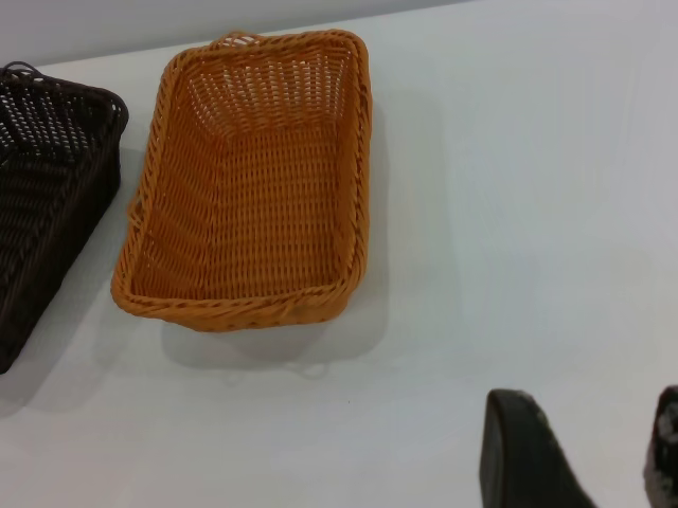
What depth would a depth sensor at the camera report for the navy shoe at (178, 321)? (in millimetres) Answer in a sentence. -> This photo doesn't show any navy shoe.
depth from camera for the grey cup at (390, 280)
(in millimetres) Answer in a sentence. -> I'd need a view that shows the grey cup, and this one doesn't.
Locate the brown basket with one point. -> (255, 179)
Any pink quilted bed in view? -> No.
